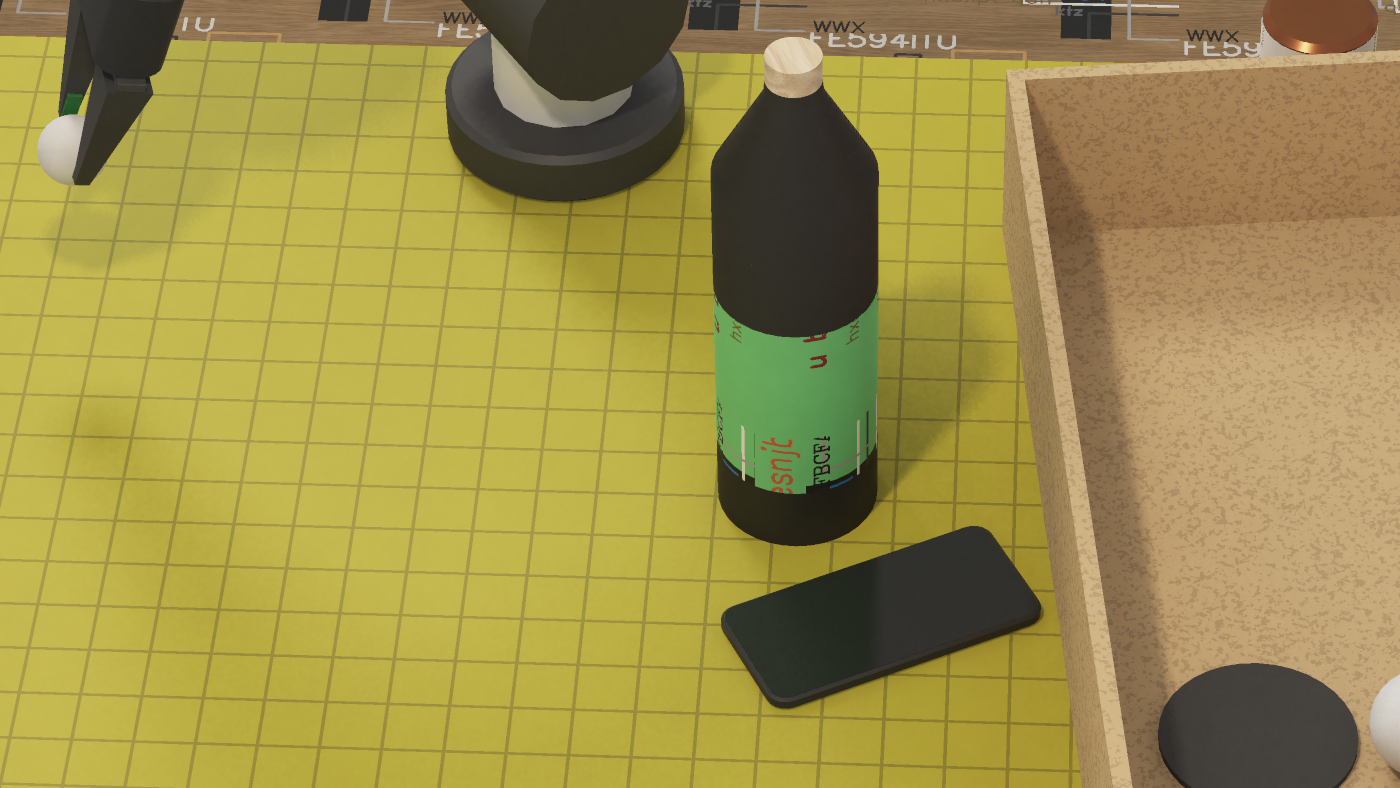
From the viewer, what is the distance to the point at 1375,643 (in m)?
2.880

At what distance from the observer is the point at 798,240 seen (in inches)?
109.96

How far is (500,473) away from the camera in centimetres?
299.2

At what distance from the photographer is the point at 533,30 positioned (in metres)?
3.058

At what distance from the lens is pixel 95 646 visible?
2.901 m

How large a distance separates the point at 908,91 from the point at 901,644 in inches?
18.39

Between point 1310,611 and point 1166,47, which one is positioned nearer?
point 1310,611

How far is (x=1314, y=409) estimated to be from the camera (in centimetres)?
301.2

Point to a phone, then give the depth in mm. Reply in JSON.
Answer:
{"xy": [880, 616], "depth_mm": 2894}

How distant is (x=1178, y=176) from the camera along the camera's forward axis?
10.169 feet

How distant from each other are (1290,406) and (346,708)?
562 mm

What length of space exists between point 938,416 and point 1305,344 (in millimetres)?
215

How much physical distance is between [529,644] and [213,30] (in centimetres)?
181.2

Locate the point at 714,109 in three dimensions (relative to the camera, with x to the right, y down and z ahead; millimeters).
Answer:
(9, -169, 3215)

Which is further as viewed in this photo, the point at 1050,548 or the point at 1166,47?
the point at 1166,47

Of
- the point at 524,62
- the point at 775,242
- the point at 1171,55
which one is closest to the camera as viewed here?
the point at 775,242

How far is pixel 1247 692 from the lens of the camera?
285.0cm

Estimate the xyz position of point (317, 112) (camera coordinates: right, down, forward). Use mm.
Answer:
(-228, -168, 3220)
